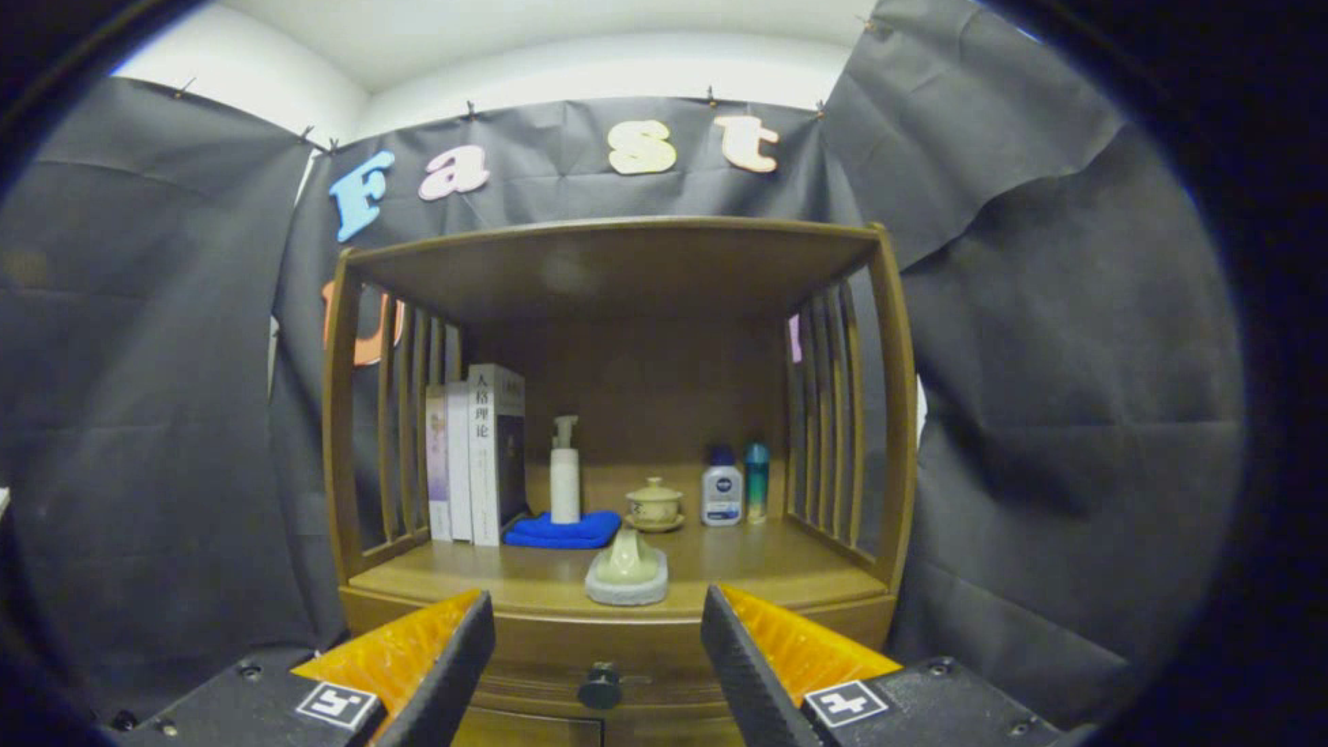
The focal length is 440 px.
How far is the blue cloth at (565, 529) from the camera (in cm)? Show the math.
Real span ≈ 14.8 cm
Endpoints: (508, 529), (617, 529)
Span in the image = 617 - 508 = 109 px
Distance = focal length * real span / span in the image = 440 * 14.8 / 109 = 59.7 cm
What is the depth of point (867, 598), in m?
0.323
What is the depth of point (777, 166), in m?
1.105
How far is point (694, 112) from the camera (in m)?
1.139
